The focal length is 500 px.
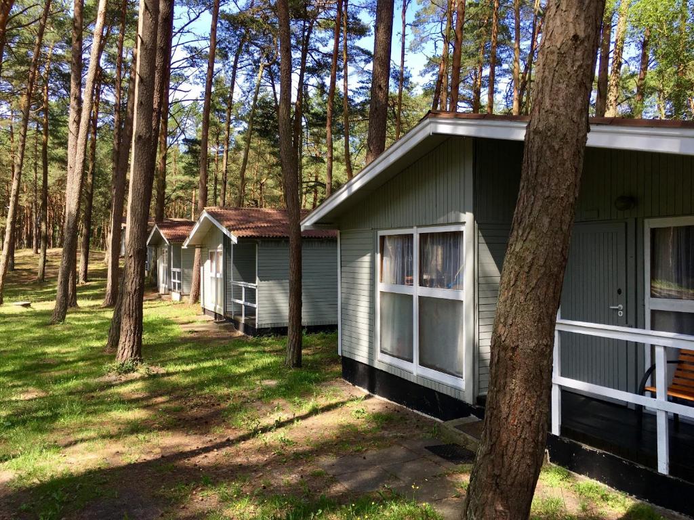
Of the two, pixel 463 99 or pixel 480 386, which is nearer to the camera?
pixel 480 386

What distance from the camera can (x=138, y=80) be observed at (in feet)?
28.6

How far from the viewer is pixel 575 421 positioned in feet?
15.0

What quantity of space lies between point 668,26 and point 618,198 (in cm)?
1099

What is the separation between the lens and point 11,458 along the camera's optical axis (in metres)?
4.89

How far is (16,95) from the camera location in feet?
70.2

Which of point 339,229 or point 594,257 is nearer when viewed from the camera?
point 594,257

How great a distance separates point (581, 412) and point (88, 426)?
5.47 m

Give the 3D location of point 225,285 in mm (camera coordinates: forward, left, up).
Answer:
(14320, 3490, -729)

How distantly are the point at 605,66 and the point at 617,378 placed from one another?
11.3 metres

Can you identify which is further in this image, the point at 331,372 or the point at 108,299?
the point at 108,299

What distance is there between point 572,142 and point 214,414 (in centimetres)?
549

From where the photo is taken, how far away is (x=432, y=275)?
5.94m

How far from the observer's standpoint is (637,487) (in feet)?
12.1

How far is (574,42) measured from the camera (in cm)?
251

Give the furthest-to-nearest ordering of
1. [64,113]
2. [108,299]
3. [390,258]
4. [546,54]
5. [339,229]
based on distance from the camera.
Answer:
[64,113] > [108,299] > [339,229] > [390,258] > [546,54]

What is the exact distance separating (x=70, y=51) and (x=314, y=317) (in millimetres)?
16809

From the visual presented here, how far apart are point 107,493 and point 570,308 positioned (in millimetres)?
5028

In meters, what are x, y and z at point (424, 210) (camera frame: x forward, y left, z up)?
(5.99, -0.93, 0.60)

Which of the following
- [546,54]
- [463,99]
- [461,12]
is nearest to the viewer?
[546,54]

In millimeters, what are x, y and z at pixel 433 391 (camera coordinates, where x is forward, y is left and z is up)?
(5867, -1016, -1541)

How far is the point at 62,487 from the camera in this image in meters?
4.25

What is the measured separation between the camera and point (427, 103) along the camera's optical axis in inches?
895
